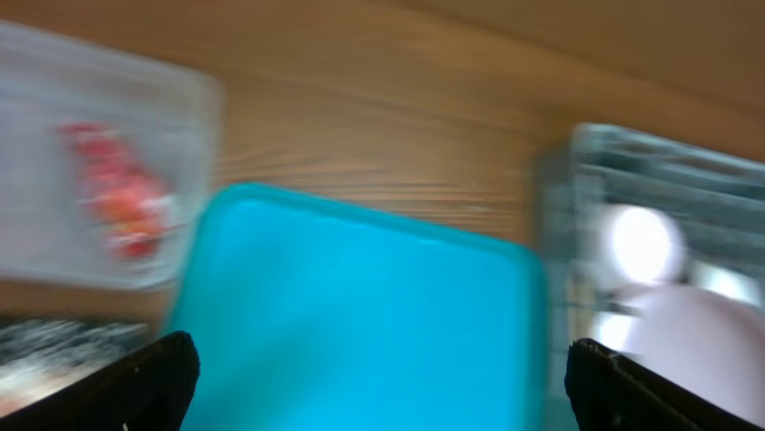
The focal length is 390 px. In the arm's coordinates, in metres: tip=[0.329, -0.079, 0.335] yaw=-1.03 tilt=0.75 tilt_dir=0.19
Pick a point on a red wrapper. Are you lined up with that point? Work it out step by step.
Red wrapper: at (114, 205)
Going straight down, the gripper lands at: (283, 318)
Error right in the image ≈ -0.166 m
Error up in the image ≈ 0.104 m
Image right, in the arm's axes = (cos(yaw), sin(yaw)) = (cos(-1.03), sin(-1.03)) = (0.515, -0.857)
Image up, in the arm's axes = (-sin(yaw), cos(yaw)) = (0.857, 0.515)
Move = error right × image right + error up × image up = -0.166 × (0.515, -0.857) + 0.104 × (0.857, 0.515) = (0.004, 0.196) m
Goal = tip + move = (0.329, -0.079) + (0.004, 0.196) = (0.333, 0.117) m
Distance to move = √(0.004² + 0.196²) = 0.196 m
Lined up (within 0.02 m)? 0.196 ≥ 0.02, so no
